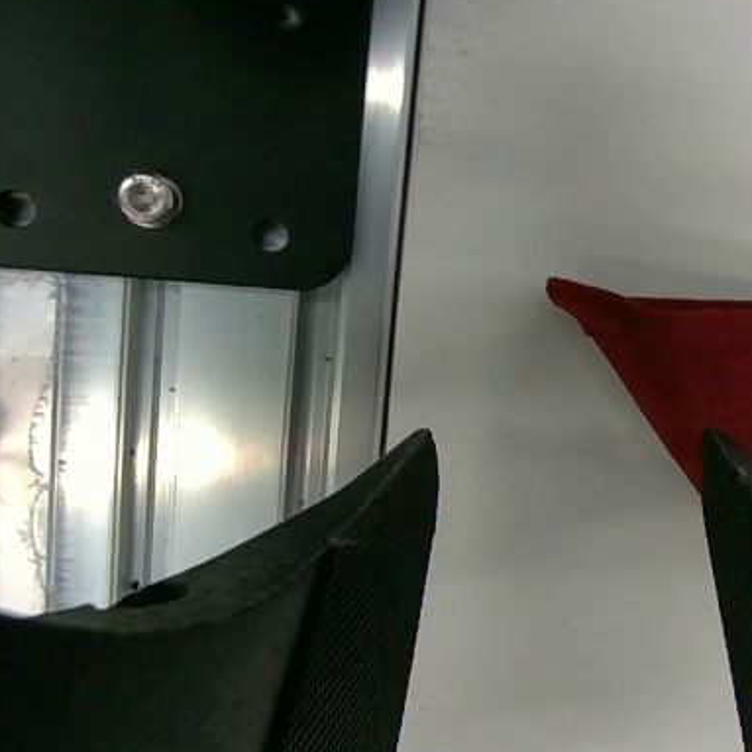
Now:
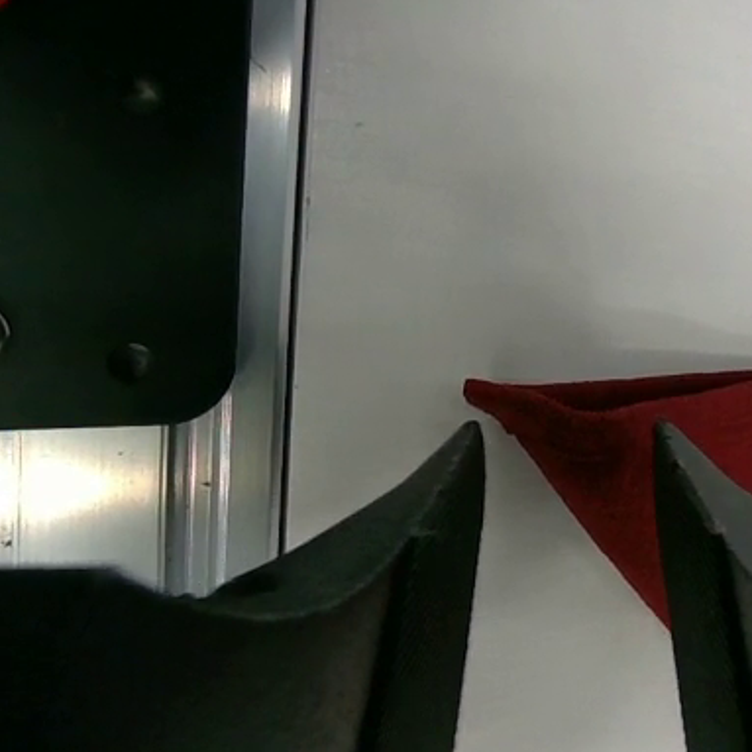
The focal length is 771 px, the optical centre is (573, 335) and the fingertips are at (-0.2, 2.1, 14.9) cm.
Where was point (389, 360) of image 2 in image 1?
[483, 257]
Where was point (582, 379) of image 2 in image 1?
[658, 296]
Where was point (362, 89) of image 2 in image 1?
[470, 23]
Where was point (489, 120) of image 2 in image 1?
[581, 54]
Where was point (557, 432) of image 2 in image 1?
[627, 327]
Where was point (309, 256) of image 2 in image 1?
[418, 165]
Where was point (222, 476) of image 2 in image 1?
[339, 353]
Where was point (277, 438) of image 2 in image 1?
[385, 323]
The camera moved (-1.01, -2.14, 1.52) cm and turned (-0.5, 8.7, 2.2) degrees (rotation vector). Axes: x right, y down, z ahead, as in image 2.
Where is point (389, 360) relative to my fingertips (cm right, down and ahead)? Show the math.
In image 1: (483, 257)
Lens distortion: small
Corrected for the turn = (483, 257) rotated by (0.5, -8.7, -2.2) degrees = (358, 254)
Parallax in y = 254 − 360 = -106 px
Pixels from centre = 254 − 335 = -81 px
Depth = (focal length × move down − pixels from centre × move ahead) / parallax = (771 × (-2.14) − (-81) × 1.52) / (-106) = (-1649.94 − (-123.12)) / (-106) = -1526.82 / (-106) = 14.4 cm
Right of the camera = (x − centre x) × depth / focal length = (389 − 573) × 14.4 / 771 = -3.4 cm
Down from the camera = (y − centre y) × depth / focal length = (360 − 335) × 14.4 / 771 = 0.5 cm
From the fingertips = (right, down, depth) − fingertips = (-3.4, 0.5, 14.4) − (-0.2, 2.1, 14.9) = (-3.2, -1.6, -0.5) cm
Between the fingers? maybe
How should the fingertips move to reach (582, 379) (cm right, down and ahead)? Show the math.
In image 1: (658, 296)
Lens distortion: small
Corrected for the turn = (658, 296) rotated by (0.5, -8.7, -2.2) degrees = (539, 288)
Parallax in y = 288 − 379 = -91 px
Pixels from centre = 288 − 335 = -47 px
Depth = (focal length × move down − pixels from centre × move ahead) / parallax = (771 × (-2.14) − (-47) × 1.52) / (-91) = (-1649.94 − (-71.44)) / (-91) = -1578.5 / (-91) = 17.3 cm
Right of the camera = (x − centre x) × depth / focal length = (582 − 573) × 17.3 / 771 = 0.2 cm
Down from the camera = (y − centre y) × depth / focal length = (379 − 335) × 17.3 / 771 = 1.0 cm
From the fingertips = (right, down, depth) − fingertips = (0.2, 1.0, 17.3) − (-0.2, 2.1, 14.9) = (0.4, -1.1, 2.4) cm
Between the fingers? no
